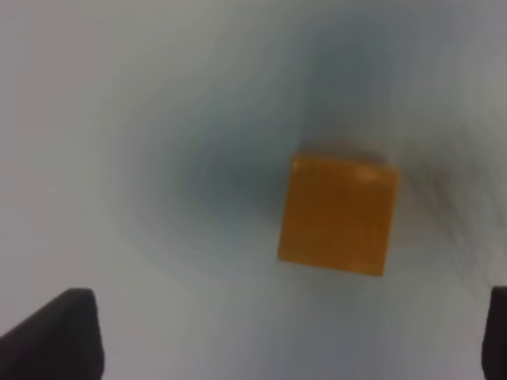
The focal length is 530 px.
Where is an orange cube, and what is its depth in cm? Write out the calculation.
Location: (337, 214)
Edges: (285, 200), (392, 217)
Apparent size = sqrt((392 - 285)**2 + (217 - 200)**2) = 108 px
Real size ~ 4.3 cm
Distance from the camera = focal length * real size / apparent size = 530 * 4.3 / 108 = 21.1 cm
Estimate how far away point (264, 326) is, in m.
0.27
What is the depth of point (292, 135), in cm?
26.0
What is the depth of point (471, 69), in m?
0.25
